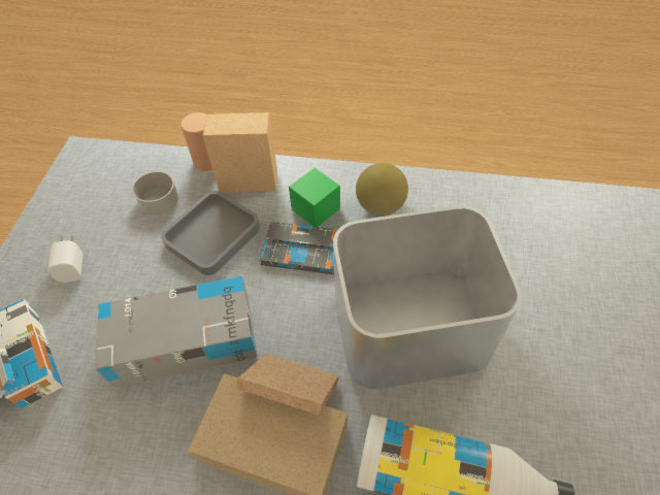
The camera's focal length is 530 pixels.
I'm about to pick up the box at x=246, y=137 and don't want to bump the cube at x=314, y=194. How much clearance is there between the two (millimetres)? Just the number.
38
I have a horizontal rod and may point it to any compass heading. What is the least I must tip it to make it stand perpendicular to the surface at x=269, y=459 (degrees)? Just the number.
90
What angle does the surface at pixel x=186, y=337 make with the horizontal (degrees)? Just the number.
0
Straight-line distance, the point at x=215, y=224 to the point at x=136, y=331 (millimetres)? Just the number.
186
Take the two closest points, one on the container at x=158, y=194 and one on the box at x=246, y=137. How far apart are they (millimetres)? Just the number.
54
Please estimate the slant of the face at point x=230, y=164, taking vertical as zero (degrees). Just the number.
0
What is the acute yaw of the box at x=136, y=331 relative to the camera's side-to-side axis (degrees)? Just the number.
12
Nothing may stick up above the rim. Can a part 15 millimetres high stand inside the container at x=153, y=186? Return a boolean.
true
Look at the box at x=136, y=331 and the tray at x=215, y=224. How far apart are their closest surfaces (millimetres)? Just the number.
44
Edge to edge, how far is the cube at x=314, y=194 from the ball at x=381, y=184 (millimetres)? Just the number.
20
